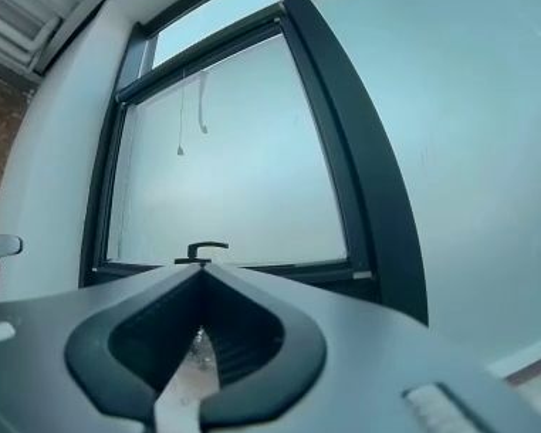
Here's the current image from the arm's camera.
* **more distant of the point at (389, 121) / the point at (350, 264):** The point at (389, 121).
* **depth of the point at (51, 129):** 0.46 m.
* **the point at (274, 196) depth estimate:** 0.55 m.
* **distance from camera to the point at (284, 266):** 0.46 m.
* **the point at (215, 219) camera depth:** 0.58 m.
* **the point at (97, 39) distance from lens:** 0.58 m.
